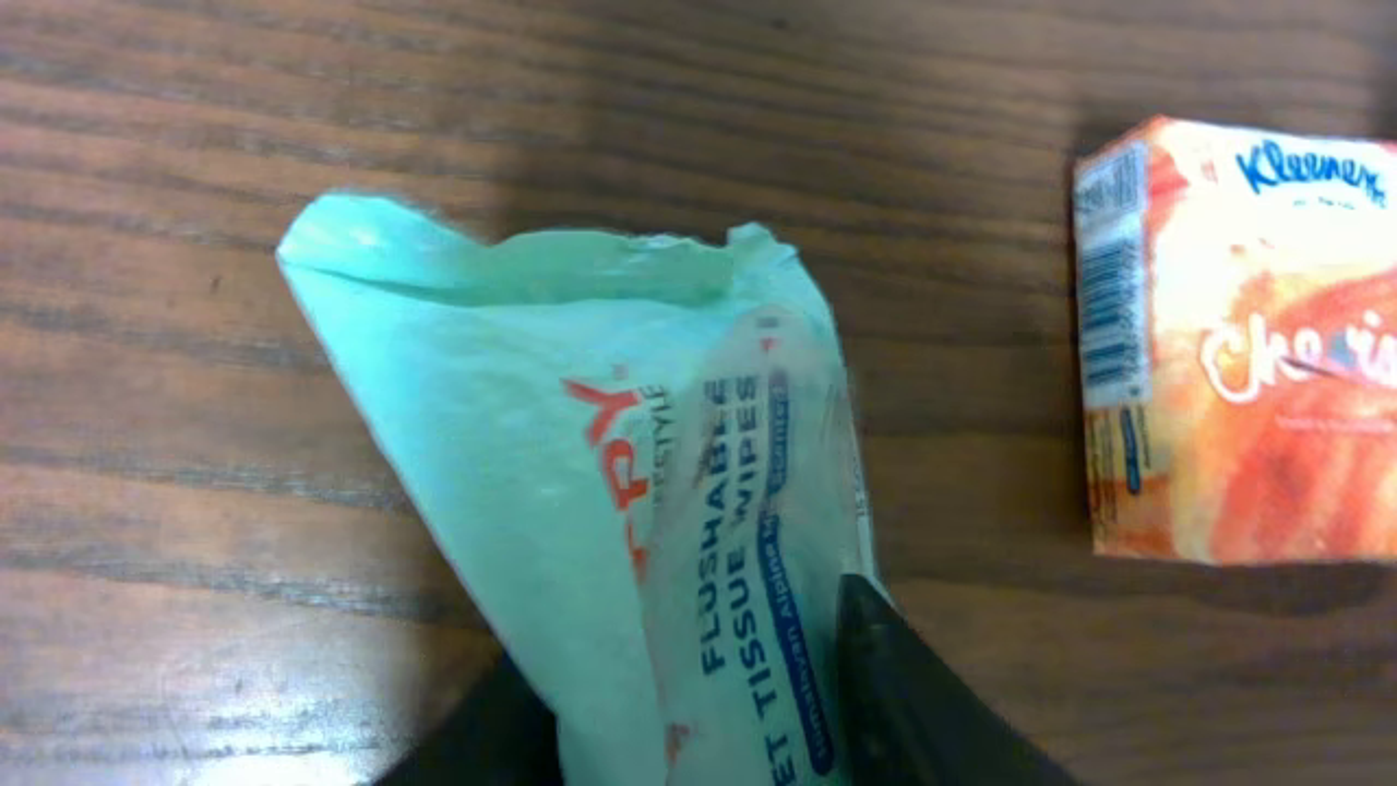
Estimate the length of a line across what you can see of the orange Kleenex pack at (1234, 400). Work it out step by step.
Physical size ~ 7.0 cm
Opposite edges: (1234, 127), (1234, 564)
Size in the image = 564 - 127 = 437 px
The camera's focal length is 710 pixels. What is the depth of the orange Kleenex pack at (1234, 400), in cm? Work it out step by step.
Distance from the camera = focal length * physical size / size in the image = 710 * 7.0 / 437 = 11.4 cm
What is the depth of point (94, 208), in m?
0.101
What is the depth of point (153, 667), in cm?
9.7
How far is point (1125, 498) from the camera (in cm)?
11.9
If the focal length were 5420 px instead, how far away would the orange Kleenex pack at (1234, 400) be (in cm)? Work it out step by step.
Distance from the camera = focal length * physical size / size in the image = 5420 * 7.0 / 437 = 86.8 cm
